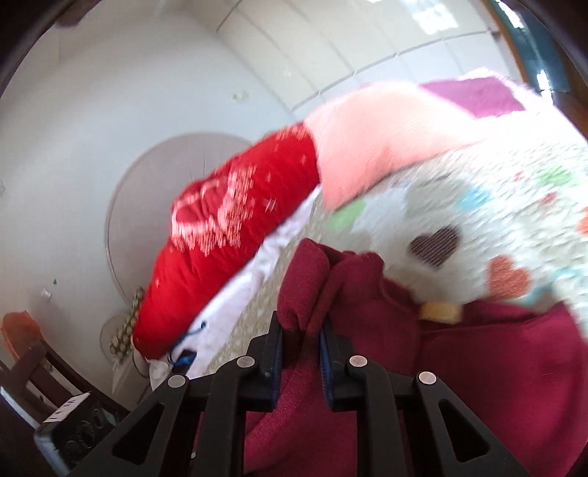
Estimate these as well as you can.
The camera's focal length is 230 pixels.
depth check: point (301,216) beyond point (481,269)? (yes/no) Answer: yes
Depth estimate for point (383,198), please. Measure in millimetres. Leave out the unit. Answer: 441
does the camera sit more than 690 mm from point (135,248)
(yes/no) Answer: yes
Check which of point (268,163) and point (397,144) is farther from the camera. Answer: point (268,163)
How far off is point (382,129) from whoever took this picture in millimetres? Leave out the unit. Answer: 420
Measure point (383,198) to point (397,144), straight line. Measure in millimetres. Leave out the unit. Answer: 131
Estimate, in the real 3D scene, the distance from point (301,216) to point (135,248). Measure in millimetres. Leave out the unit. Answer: 1294
